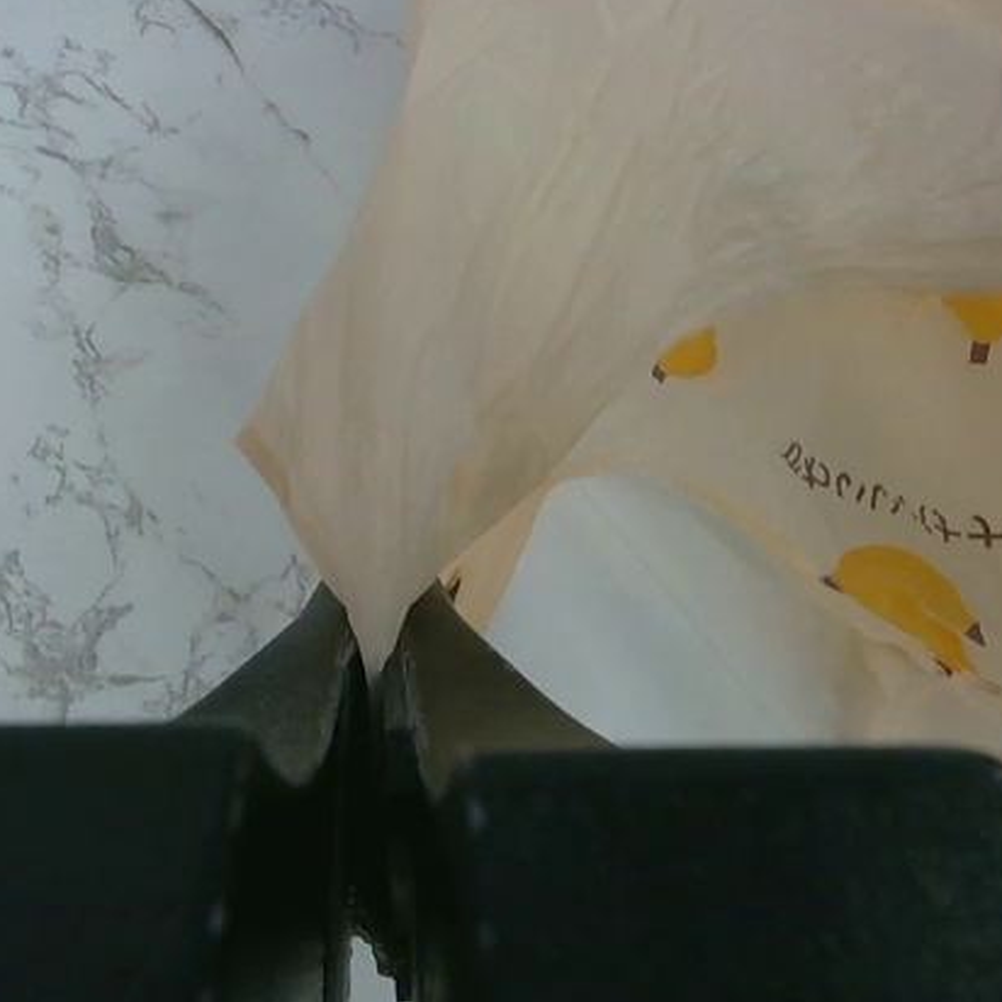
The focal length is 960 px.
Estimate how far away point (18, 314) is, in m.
0.28
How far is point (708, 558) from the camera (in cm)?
28.5
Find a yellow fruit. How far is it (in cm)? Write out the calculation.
Pixel: (893, 582)
Edges: (849, 552), (979, 646)
Size in the image = sqrt((979 - 849)^2 + (646 - 552)^2) = 160 px
Actual size: about 4.4 cm
Depth = focal length * actual size / size in the image = 960 * 4.4 / 160 = 26.4 cm
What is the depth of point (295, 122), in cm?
31.7
